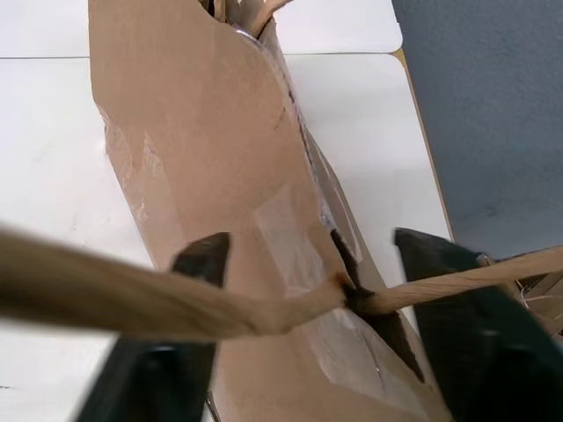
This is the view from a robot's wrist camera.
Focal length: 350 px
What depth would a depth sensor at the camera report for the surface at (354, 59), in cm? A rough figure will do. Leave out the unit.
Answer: 27
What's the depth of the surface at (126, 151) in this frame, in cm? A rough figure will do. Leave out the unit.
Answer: 19
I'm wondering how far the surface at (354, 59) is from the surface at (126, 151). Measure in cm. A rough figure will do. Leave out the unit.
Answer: 19
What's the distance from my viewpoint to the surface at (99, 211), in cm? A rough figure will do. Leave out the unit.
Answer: 21
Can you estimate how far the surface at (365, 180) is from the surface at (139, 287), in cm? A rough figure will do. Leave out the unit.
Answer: 20
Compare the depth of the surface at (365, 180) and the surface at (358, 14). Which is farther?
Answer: surface at (358, 14)
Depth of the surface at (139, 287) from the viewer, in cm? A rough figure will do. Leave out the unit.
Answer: 7
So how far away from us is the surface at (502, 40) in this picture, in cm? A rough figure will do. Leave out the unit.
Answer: 30
